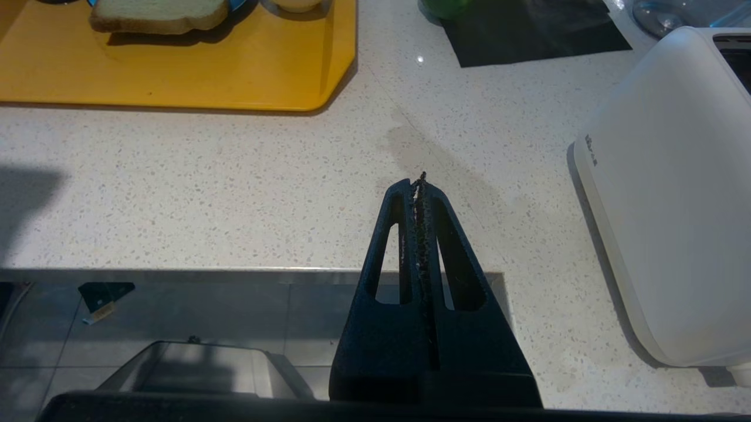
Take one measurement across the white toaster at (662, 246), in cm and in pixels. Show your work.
Real span ≈ 24.6 cm
Opposite edges: (662, 38), (662, 362)
Apparent span = 362 - 38 = 324 px
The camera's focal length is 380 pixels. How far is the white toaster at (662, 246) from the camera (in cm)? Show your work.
Distance from the camera = focal length * real span / apparent span = 380 * 24.6 / 324 = 28.9 cm
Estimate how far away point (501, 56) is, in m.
0.478
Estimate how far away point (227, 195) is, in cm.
35.7
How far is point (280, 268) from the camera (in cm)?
32.8
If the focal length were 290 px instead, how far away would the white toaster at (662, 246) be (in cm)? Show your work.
Distance from the camera = focal length * real span / apparent span = 290 * 24.6 / 324 = 22.0 cm
